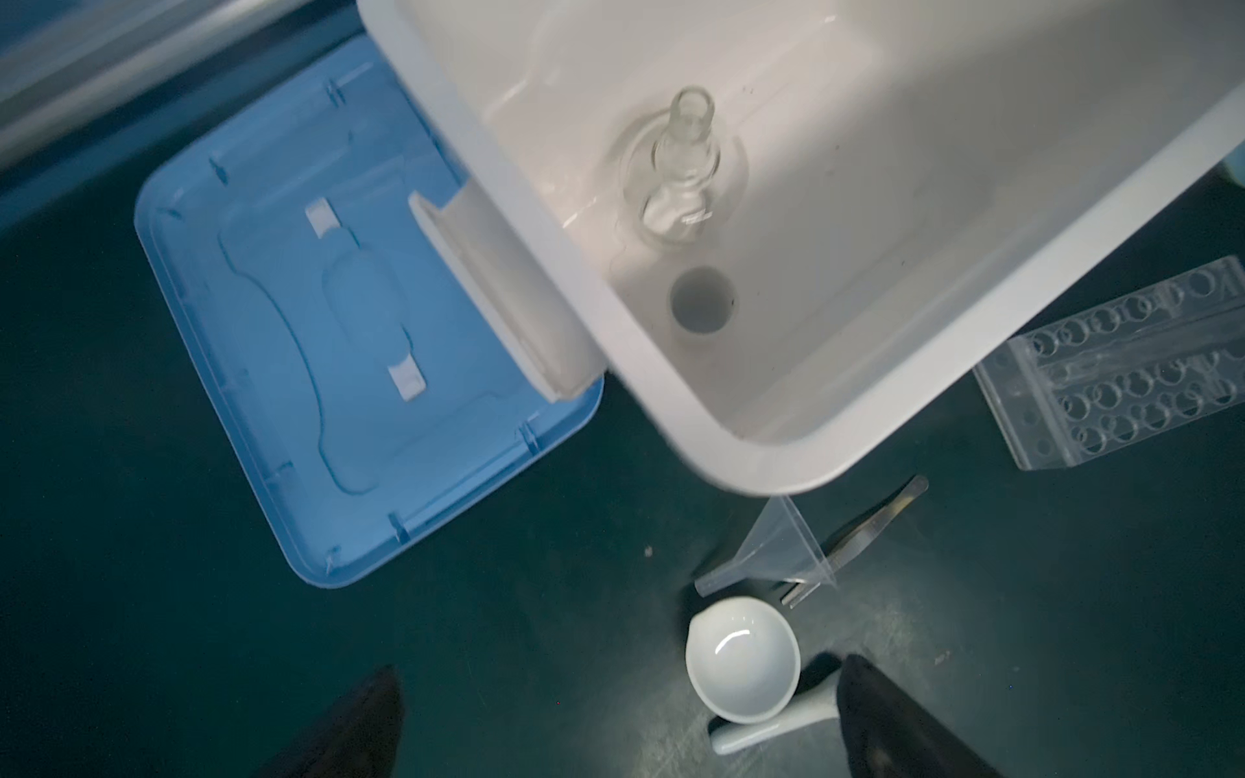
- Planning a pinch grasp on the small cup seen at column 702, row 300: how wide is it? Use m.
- Somewhere near 0.045 meters.
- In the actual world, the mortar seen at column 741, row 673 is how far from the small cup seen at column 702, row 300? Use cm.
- About 22.5 centimeters, straight-line.
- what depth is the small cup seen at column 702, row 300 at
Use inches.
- About 12.0 inches.
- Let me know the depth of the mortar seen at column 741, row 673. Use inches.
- About 10.5 inches.
